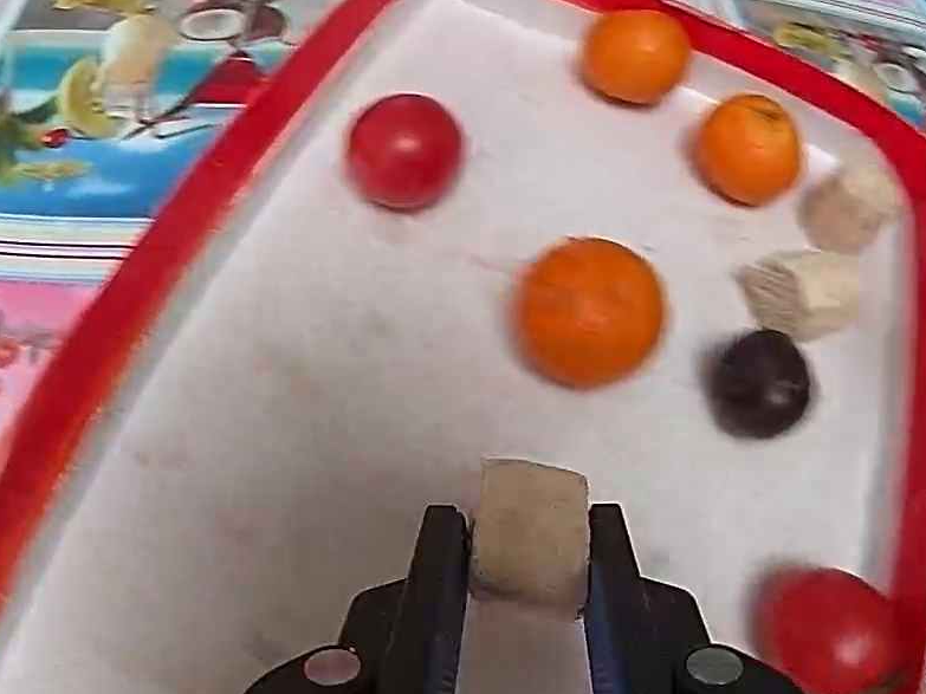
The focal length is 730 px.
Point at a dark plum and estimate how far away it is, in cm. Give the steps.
Position in the image: (755, 382)
Endpoints: (737, 333), (778, 437)
Size in the image = √((778 - 737)² + (437 - 333)²) = 112 px
Physical size ≈ 2.8 cm
Depth = focal length · physical size / size in the image = 730 · 2.8 / 112 = 18.2 cm
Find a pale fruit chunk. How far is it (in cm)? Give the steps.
Position in the image: (529, 531)
Endpoints: (525, 605), (535, 461)
Size in the image = √((535 - 525)² + (605 - 461)²) = 144 px
Physical size ≈ 2.3 cm
Depth = focal length · physical size / size in the image = 730 · 2.3 / 144 = 11.7 cm
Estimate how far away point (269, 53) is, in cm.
22.6
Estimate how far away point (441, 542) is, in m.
0.105
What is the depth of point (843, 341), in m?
0.210
